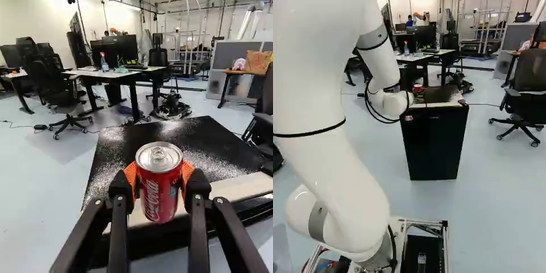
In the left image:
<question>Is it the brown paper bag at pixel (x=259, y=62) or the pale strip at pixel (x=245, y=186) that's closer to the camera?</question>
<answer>the pale strip</answer>
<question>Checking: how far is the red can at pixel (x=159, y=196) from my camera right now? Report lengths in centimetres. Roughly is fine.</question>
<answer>16 cm</answer>
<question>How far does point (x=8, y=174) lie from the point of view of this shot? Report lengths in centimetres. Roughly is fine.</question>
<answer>162 cm</answer>
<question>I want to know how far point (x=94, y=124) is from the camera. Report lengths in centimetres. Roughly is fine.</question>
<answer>249 cm</answer>
